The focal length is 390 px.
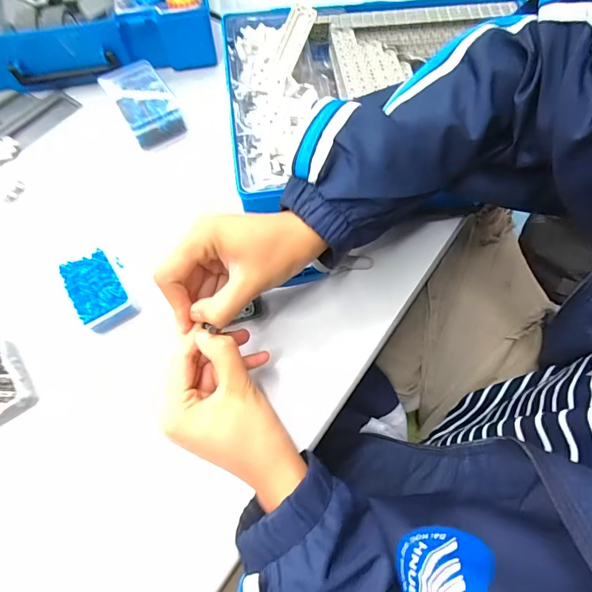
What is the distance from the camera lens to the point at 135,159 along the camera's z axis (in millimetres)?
446

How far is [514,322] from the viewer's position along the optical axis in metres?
0.48

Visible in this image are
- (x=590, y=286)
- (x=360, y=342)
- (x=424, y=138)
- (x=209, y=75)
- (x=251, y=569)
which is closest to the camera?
(x=590, y=286)

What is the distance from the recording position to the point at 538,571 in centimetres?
16.3

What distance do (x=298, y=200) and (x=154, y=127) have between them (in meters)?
0.24

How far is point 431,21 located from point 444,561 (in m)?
0.52

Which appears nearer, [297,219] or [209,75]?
[297,219]

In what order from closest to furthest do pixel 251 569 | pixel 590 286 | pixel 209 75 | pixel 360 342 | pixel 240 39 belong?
pixel 590 286 < pixel 251 569 < pixel 360 342 < pixel 240 39 < pixel 209 75

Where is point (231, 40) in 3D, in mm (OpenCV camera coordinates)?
(-71, -281, 426)

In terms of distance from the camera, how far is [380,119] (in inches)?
11.33

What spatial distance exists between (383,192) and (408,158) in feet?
0.11

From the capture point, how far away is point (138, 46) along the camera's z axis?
1.507ft

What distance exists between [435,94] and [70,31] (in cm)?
41.1

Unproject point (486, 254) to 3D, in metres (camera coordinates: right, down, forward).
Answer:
(0.237, -0.052, 0.482)

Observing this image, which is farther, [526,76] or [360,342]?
[360,342]

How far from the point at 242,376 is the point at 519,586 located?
18.0 cm

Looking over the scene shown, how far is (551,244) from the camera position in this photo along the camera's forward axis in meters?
0.61

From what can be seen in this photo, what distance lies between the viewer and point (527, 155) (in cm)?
30.7

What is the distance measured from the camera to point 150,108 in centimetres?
43.6

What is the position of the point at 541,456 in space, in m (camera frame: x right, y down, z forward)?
(0.121, 0.079, 0.191)

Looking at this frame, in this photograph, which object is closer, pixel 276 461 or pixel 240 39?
pixel 276 461

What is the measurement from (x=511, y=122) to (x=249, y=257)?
0.730 feet

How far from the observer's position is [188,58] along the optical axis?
0.48 metres
